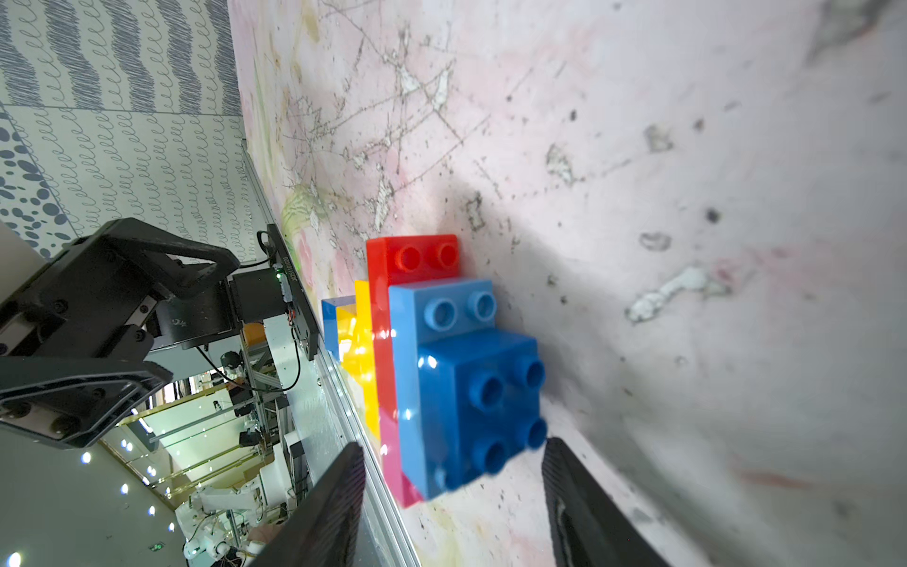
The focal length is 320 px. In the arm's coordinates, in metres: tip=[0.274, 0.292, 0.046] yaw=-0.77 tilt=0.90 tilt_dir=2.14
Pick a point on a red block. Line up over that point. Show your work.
Red block: at (404, 258)
Spot straight below the gripper: (451, 459)
Error right in the picture ≈ -0.036 m
Error up in the picture ≈ 0.049 m
Picture right, in the arm's axes = (cos(yaw), sin(yaw)) = (cos(-0.77), sin(-0.77)) = (0.718, -0.696)
Picture up, in the arm's axes = (-sin(yaw), cos(yaw)) = (0.696, 0.718)
Move = error right × picture right + error up × picture up = -0.036 × (0.718, -0.696) + 0.049 × (0.696, 0.718) = (0.008, 0.060) m
Goal = tip + move = (0.274, 0.292) + (0.008, 0.060) = (0.282, 0.352) m
Length of the move = √(0.008² + 0.060²) = 0.061 m
Lined up before the move (within 0.02 m)? 0.061 ≥ 0.02, so no
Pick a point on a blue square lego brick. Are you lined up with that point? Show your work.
Blue square lego brick: at (483, 369)
Spot straight below the gripper: (451, 459)
Error right in the picture ≈ 0.006 m
Error up in the picture ≈ 0.028 m
Picture right, in the arm's axes = (cos(yaw), sin(yaw)) = (cos(-0.77), sin(-0.77)) = (0.718, -0.696)
Picture up, in the arm's axes = (-sin(yaw), cos(yaw)) = (0.696, 0.718)
Move = error right × picture right + error up × picture up = 0.006 × (0.718, -0.696) + 0.028 × (0.696, 0.718) = (0.024, 0.016) m
Goal = tip + move = (0.274, 0.292) + (0.024, 0.016) = (0.298, 0.308) m
Length of the move = √(0.024² + 0.016²) = 0.029 m
Lined up (within 0.02 m)? 0.029 ≥ 0.02, so no
